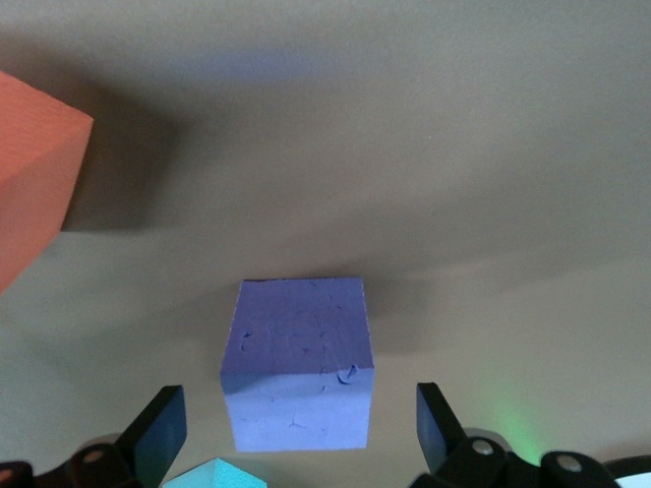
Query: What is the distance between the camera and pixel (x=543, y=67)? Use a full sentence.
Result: In camera coordinates, pixel (x=543, y=67) has a depth of 0.148m.
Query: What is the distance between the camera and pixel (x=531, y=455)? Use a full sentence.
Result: In camera coordinates, pixel (x=531, y=455) has a depth of 0.323m.
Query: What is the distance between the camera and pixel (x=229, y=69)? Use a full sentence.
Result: In camera coordinates, pixel (x=229, y=69) has a depth of 0.145m.
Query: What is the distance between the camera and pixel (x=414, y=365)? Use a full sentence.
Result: In camera coordinates, pixel (x=414, y=365) has a depth of 0.247m.
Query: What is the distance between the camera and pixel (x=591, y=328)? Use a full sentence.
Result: In camera coordinates, pixel (x=591, y=328) has a depth of 0.234m.
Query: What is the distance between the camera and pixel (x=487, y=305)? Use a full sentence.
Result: In camera coordinates, pixel (x=487, y=305) has a depth of 0.219m.
